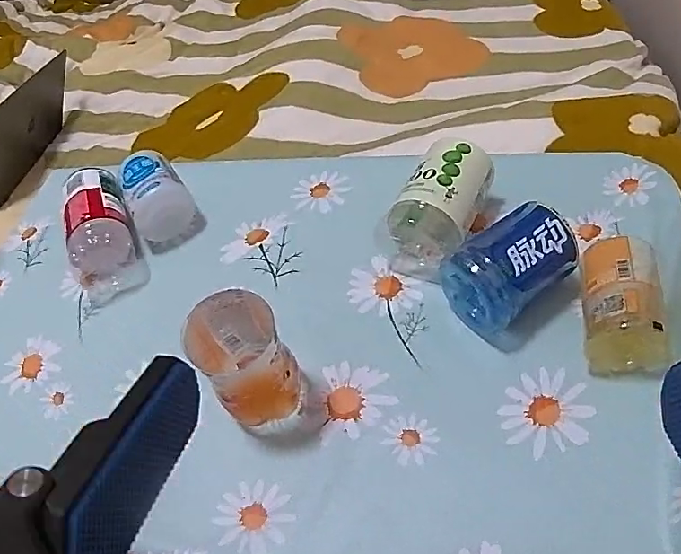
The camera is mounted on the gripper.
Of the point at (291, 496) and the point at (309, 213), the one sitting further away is the point at (309, 213).
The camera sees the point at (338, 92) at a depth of 36 inches.
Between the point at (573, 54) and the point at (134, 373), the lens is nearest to the point at (134, 373).
